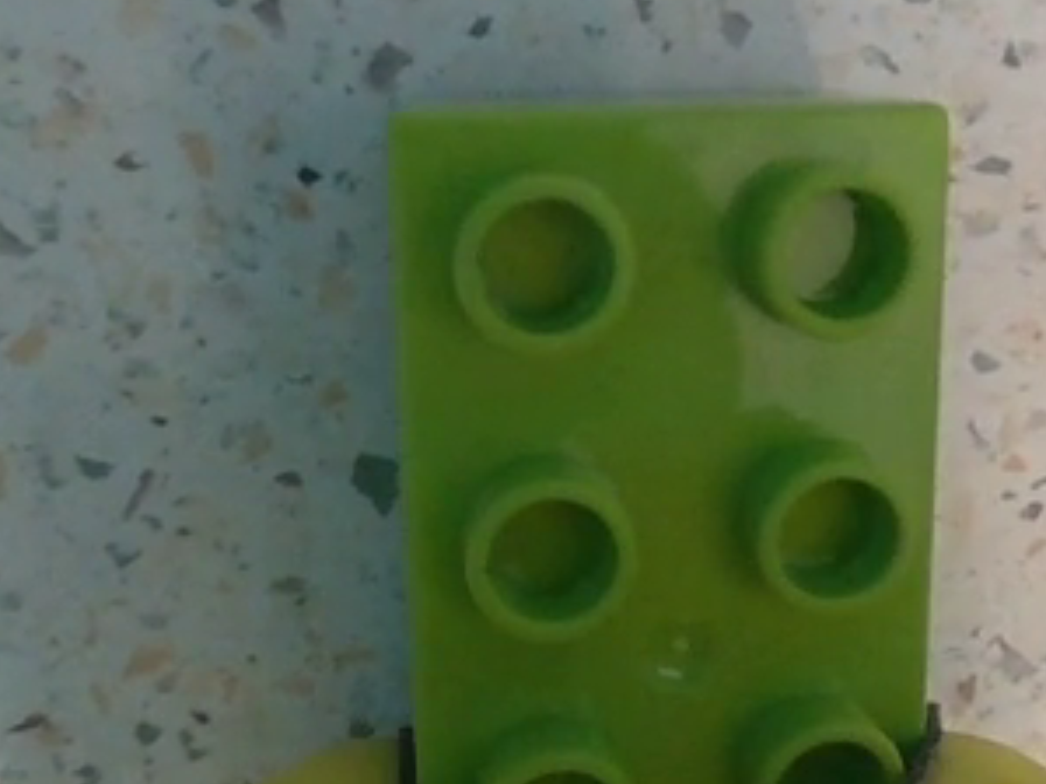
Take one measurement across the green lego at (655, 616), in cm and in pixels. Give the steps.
Physical size ≈ 2.9 cm
Endpoints: (415, 621), (926, 611)
Size in pixels = sqrt((926 - 415)^2 + (621 - 611)^2) = 511 px
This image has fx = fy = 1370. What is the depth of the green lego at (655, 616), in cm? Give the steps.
Distance = focal length * physical size / size in pixels = 1370 * 2.9 / 511 = 7.8 cm
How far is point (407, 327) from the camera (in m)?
0.070
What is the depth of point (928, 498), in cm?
7.6
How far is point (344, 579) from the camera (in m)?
0.098
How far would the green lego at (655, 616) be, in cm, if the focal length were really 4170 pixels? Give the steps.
Distance = focal length * physical size / size in pixels = 4170 * 2.9 / 511 = 23.7 cm
